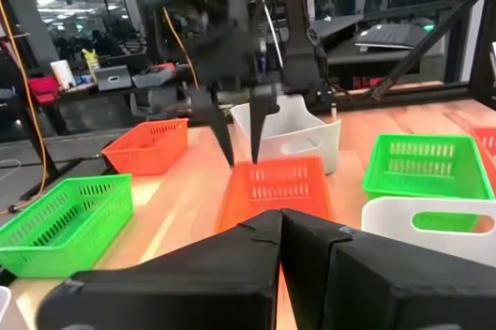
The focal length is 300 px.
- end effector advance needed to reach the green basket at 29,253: 7 inches.
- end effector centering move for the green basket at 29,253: Left 10 inches; down 5 inches.
